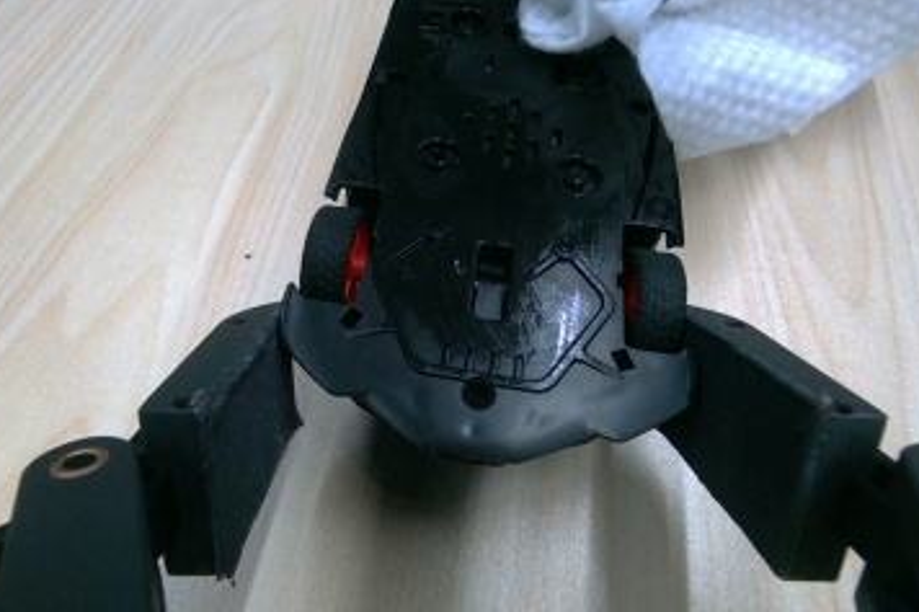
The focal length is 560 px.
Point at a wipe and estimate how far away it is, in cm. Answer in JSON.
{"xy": [752, 58], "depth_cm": 12.0}
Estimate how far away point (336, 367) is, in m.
0.078
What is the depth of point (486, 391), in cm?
7.7
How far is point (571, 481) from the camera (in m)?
0.110
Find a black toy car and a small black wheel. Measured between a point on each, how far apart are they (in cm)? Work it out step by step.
Black toy car: pixel (486, 306), depth ≈ 8.2 cm
Small black wheel: pixel (654, 282), depth ≈ 8.2 cm
Gap across the image ≈ 2.5 cm
Depth gap = 8.2 - 8.2 = 0.0 cm
Straight-line distance = sqrt(gap across the image^2 + depth gap^2) = sqrt(2.5^2 + 0.0^2) = 2.5 cm
